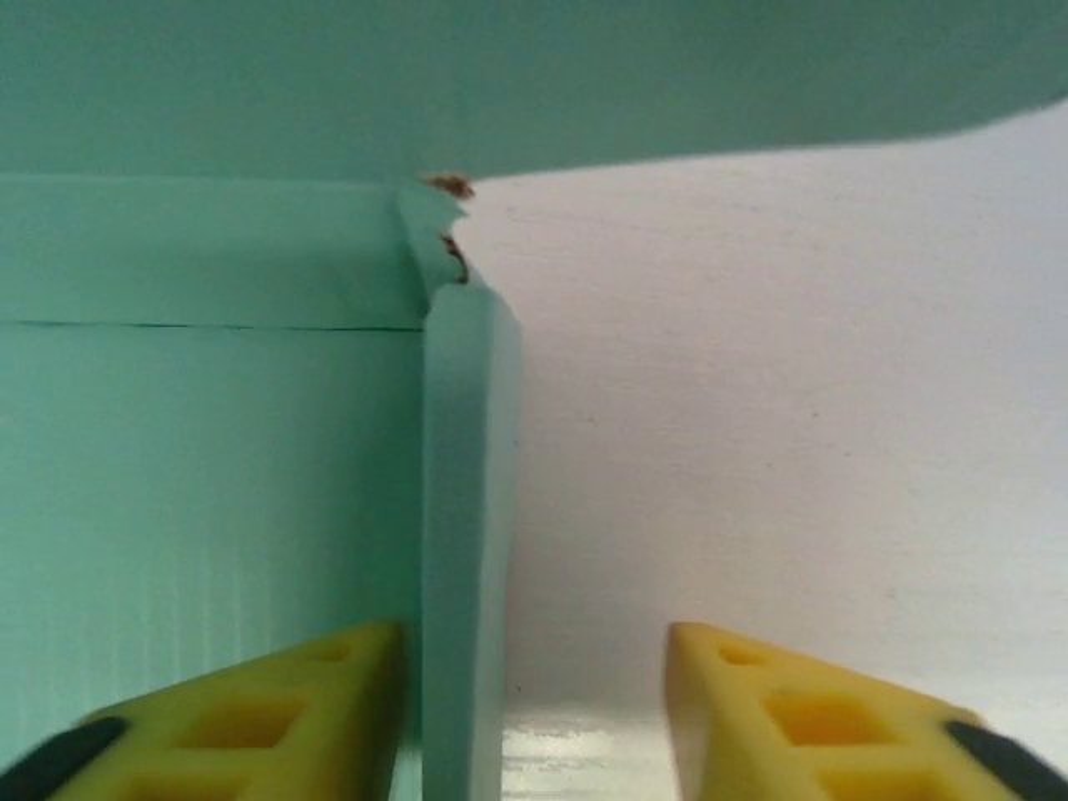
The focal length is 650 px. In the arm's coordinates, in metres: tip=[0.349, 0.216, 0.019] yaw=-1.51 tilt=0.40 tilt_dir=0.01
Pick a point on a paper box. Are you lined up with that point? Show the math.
Paper box: at (201, 501)
Where the gripper would land: (543, 635)
Error right in the image ≈ -0.051 m
Error up in the image ≈ 0.022 m
Image right, in the arm's axes = (cos(yaw), sin(yaw)) = (cos(-1.51), sin(-1.51)) = (0.061, -0.998)
Image up, in the arm's axes = (-sin(yaw), cos(yaw)) = (0.998, 0.061)
Move = error right · image right + error up · image up = -0.051 · (0.061, -0.998) + 0.022 · (0.998, 0.061) = (0.019, 0.052) m
Target = tip + move = (0.349, 0.216) + (0.019, 0.052) = (0.368, 0.268) m
Distance to move = √(0.019² + 0.052²) = 0.055 m
Lined up (within 0.02 m)? 0.055 ≥ 0.02, so no
